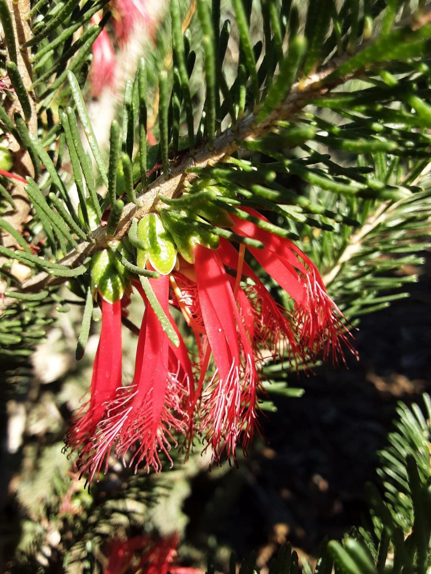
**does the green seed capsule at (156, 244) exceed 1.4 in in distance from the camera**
yep

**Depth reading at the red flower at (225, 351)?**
approximately 3.3 in

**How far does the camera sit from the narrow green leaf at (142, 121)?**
approximately 2.8 in

